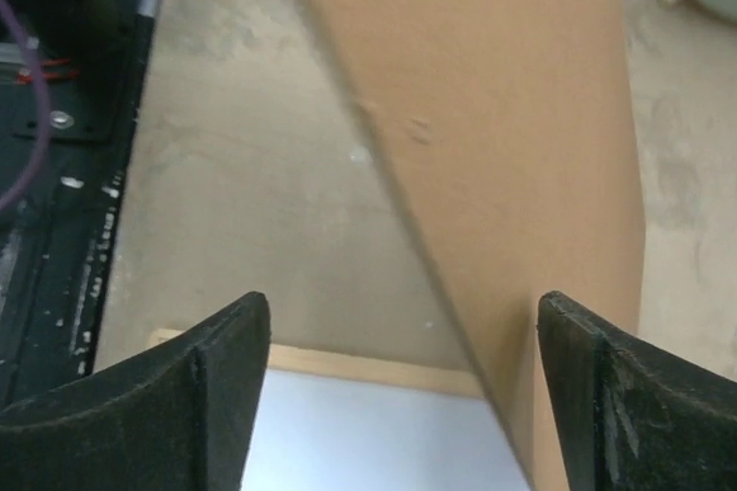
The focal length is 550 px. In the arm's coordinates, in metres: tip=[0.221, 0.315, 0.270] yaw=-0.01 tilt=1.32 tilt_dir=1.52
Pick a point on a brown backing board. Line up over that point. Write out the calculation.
Brown backing board: pixel (472, 18)
Spot straight below the gripper: (403, 302)
Offset right in the image ≈ 0.008 m
Offset up in the image ≈ 0.049 m
Image right, in the arm's axes = (cos(yaw), sin(yaw)) = (cos(-0.01), sin(-0.01)) = (1.000, -0.010)
Image up, in the arm's axes = (-sin(yaw), cos(yaw)) = (0.010, 1.000)
Move = offset right · image right + offset up · image up = 0.008 · (1.000, -0.010) + 0.049 · (0.010, 1.000) = (0.008, 0.049) m
Target = tip + move = (0.221, 0.315) + (0.008, 0.049) = (0.229, 0.364) m
Length of the move = √(0.008² + 0.049²) = 0.050 m
Lined up before moving (within 0.02 m)? 0.050 ≥ 0.02, so no
